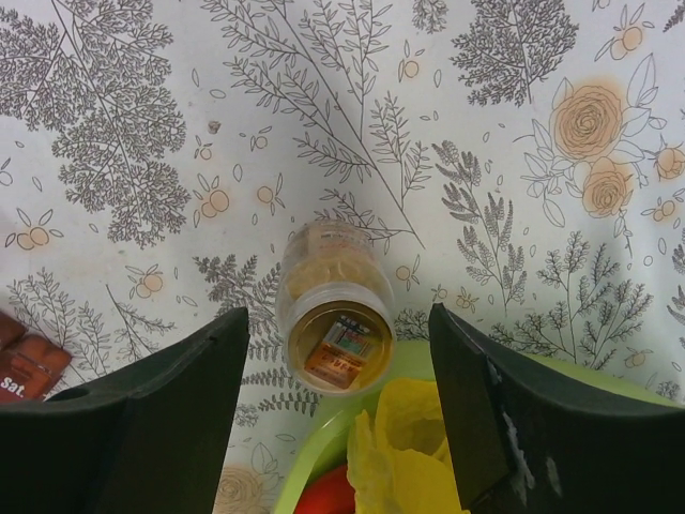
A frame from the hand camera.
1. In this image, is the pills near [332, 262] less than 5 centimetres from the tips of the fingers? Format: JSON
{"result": true}
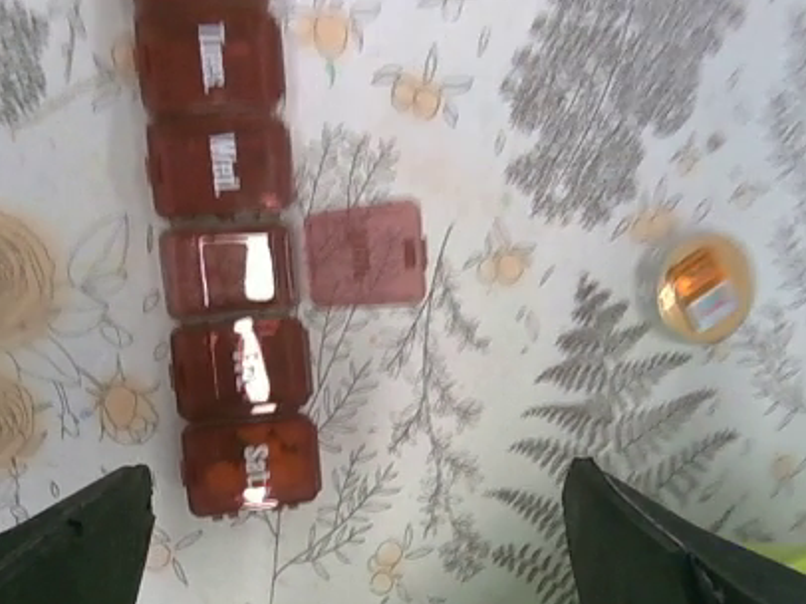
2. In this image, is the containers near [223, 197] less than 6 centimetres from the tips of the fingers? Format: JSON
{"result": false}
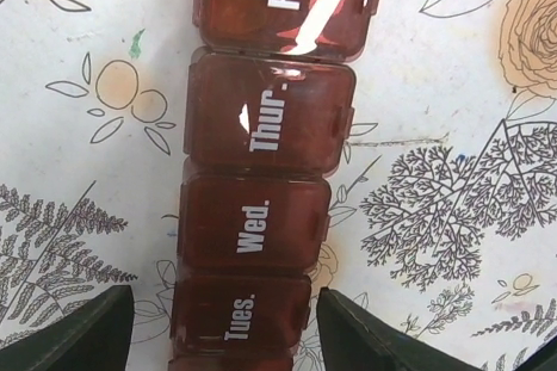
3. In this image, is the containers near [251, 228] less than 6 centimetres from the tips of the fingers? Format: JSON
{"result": true}
